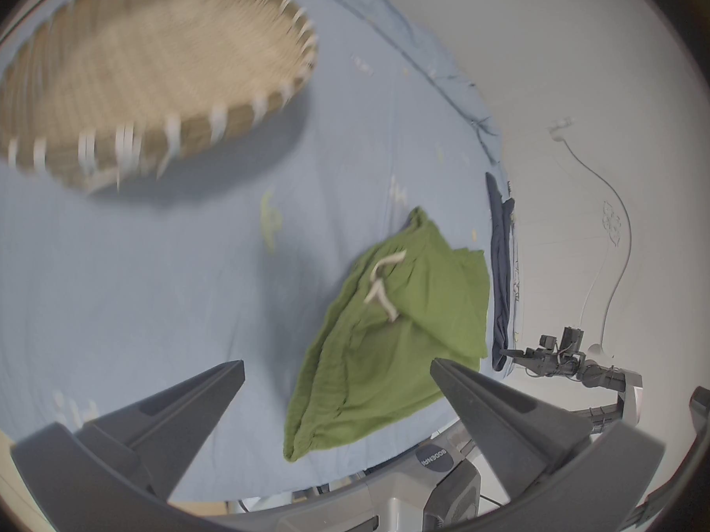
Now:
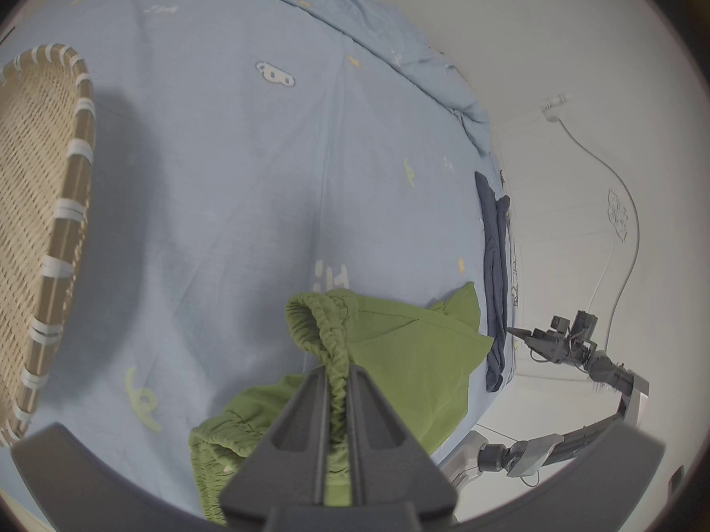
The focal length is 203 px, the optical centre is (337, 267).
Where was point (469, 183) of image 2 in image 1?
[481, 179]
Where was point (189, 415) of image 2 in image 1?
[301, 246]
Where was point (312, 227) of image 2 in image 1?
[388, 157]
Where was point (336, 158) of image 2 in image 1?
[398, 126]
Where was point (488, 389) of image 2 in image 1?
[493, 364]
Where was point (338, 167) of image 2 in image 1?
[400, 132]
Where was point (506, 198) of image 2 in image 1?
[511, 200]
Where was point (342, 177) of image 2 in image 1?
[402, 138]
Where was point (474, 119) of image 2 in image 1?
[488, 131]
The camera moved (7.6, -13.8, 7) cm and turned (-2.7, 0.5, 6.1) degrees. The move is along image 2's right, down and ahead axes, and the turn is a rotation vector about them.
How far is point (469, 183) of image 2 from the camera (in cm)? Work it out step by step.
Match in image 1: (481, 179)
Lens distortion: too large to triangulate
Depth by eye ~ 48.8 cm
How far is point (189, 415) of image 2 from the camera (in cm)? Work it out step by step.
Match in image 1: (301, 246)
Lens distortion: too large to triangulate
Depth by eye ~ 11.0 cm
